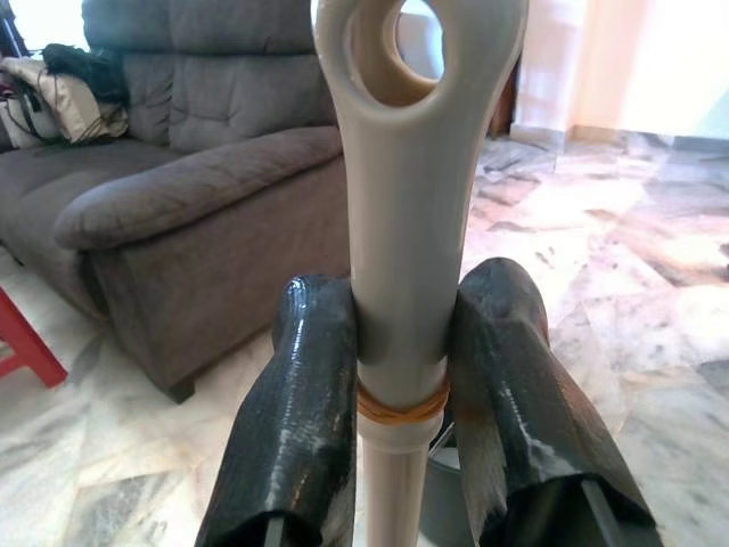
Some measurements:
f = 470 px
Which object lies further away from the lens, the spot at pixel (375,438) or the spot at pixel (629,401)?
the spot at pixel (629,401)
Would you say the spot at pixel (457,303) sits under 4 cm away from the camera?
no
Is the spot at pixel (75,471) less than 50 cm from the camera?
no
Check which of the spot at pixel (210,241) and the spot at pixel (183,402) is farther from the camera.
the spot at pixel (183,402)
